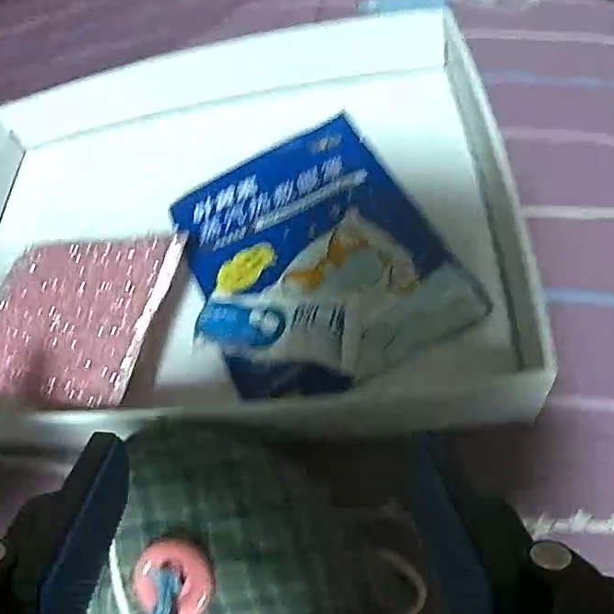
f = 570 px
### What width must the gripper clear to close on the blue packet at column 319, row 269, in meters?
0.103 meters.

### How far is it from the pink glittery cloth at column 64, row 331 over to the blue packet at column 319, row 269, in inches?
4.1 inches.

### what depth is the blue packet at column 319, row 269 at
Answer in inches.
8.9 inches.

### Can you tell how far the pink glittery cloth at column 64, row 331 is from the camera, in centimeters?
21.7 centimeters.

